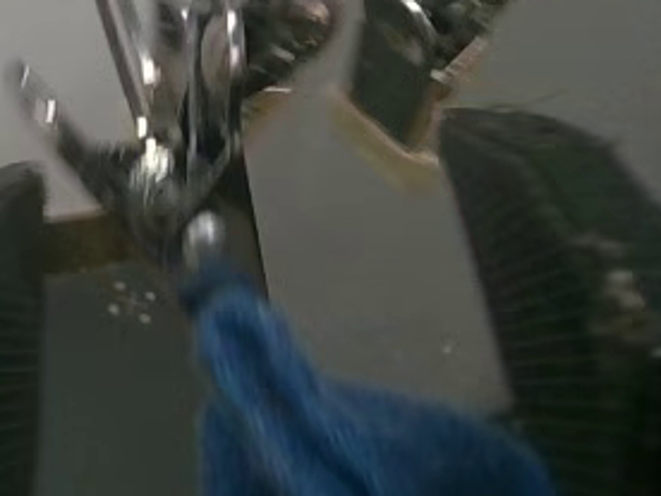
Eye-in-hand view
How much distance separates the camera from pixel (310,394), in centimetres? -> approximately 10.5 centimetres
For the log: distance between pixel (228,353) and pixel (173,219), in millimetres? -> approximately 18 millimetres
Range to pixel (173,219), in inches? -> approximately 4.4 inches
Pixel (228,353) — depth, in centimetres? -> approximately 10.5 centimetres
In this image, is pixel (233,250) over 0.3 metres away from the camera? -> no
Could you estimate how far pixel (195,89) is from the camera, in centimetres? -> approximately 13.5 centimetres
